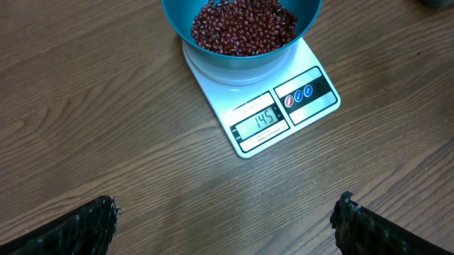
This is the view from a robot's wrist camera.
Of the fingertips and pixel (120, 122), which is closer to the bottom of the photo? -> The fingertips
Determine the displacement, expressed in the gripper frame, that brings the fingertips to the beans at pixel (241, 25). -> Right: 1.6 centimeters, up: 6.1 centimeters and forward: 22.8 centimeters
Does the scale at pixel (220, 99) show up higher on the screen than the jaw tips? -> Yes
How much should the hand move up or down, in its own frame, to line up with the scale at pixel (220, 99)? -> Down: 2.5 centimeters
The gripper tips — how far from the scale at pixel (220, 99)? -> 21.3 centimeters
